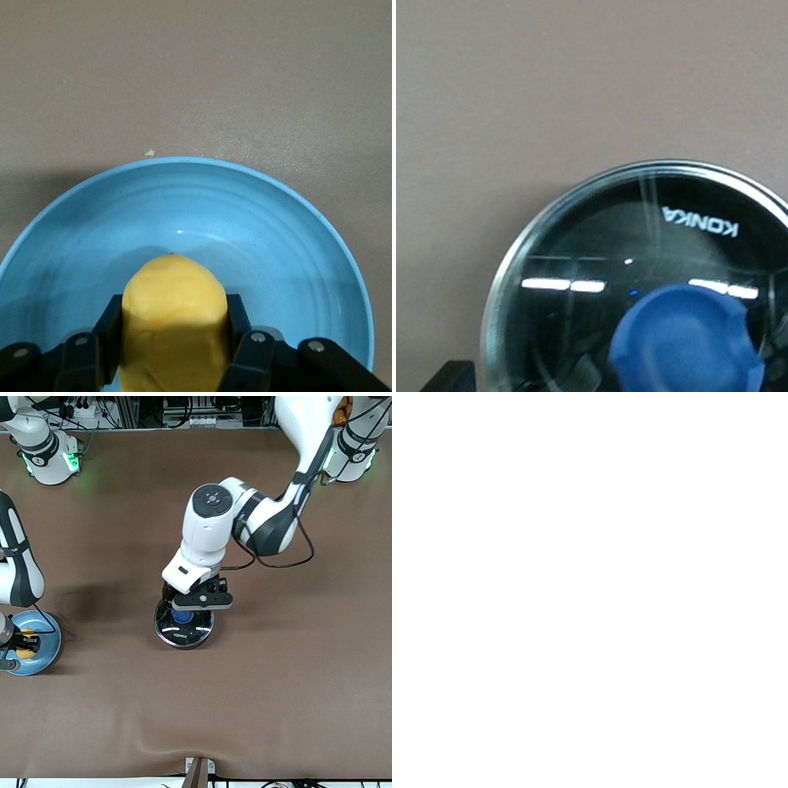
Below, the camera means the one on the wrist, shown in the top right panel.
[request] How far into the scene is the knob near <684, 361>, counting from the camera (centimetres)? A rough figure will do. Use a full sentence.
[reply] The knob near <684, 361> lies at roughly 21 centimetres from the camera.
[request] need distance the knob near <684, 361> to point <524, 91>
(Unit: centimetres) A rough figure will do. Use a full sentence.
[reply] The straight-line distance between the knob near <684, 361> and point <524, 91> is 21 centimetres.
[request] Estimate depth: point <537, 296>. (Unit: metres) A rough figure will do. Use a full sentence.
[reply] Looking through the camera, point <537, 296> is about 0.27 metres away.
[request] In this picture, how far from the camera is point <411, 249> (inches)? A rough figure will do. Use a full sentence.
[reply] In camera coordinates, point <411, 249> has a depth of 14 inches.
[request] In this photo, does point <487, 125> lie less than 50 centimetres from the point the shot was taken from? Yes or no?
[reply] yes
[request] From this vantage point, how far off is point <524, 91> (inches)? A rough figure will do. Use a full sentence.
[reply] The z-distance from the camera to point <524, 91> is 14 inches.
